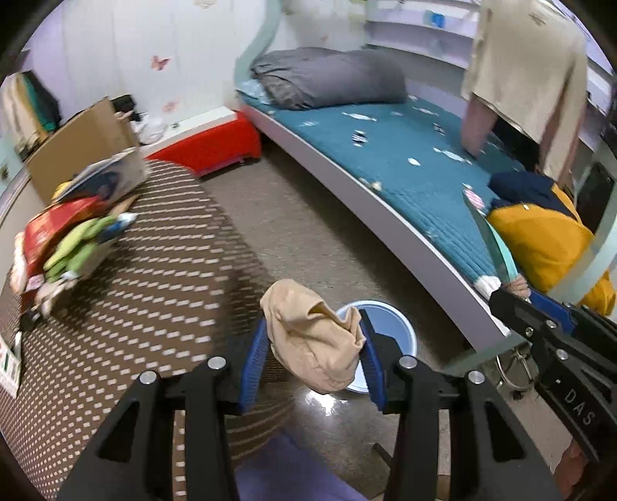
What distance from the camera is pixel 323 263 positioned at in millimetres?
1007

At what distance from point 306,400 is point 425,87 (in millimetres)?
2040

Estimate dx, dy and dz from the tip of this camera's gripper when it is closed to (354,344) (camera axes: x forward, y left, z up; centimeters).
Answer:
(-3.7, -1.9, -0.1)

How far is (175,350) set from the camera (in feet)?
0.409

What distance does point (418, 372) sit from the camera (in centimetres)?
6.9

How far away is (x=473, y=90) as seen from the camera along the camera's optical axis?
0.517 m

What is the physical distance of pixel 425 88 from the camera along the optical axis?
128.6cm

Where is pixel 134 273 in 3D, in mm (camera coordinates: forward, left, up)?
(159, 147, -13)

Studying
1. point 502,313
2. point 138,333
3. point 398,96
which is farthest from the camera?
point 398,96

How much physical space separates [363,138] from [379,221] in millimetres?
397

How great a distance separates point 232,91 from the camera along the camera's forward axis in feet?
4.272

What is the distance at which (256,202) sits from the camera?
1253 mm

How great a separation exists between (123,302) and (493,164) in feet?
4.190

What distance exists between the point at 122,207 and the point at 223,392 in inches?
9.70

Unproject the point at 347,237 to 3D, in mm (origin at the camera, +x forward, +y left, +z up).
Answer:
(1093, -172, 98)

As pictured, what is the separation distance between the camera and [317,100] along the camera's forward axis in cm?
102.2

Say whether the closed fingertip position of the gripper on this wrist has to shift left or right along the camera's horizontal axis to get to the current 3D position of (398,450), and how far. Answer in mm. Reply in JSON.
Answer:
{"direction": "right", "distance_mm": 24}

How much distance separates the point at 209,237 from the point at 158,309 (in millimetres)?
71

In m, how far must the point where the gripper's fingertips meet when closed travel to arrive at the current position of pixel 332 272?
0.857

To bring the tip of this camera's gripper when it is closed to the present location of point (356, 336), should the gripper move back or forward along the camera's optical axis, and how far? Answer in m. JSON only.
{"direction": "back", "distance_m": 0.032}

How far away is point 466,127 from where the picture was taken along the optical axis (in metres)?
0.719

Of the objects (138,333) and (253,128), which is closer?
(138,333)

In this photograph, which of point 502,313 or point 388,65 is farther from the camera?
point 388,65

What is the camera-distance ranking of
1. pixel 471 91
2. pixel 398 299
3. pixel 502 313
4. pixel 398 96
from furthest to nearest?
pixel 398 96 → pixel 398 299 → pixel 471 91 → pixel 502 313

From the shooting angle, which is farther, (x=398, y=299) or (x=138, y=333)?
(x=398, y=299)

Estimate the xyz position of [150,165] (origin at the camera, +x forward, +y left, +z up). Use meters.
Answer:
(0.266, 0.229, 0.134)

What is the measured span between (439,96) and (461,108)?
0.198 m
